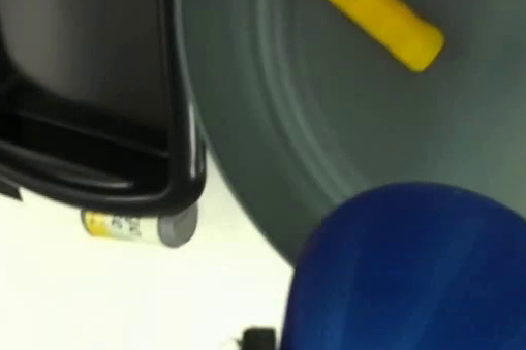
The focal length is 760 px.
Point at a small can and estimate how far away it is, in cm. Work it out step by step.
Location: (171, 228)
Edges: (86, 231), (197, 225)
Size in the image = sqrt((197 - 86)^2 + (231 - 225)^2) = 111 px
Physical size ≈ 5.4 cm
Depth = focal length * physical size / size in the image = 760 * 5.4 / 111 = 37.0 cm
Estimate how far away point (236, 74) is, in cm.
28.7
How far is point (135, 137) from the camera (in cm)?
34.6
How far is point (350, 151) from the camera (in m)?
0.302
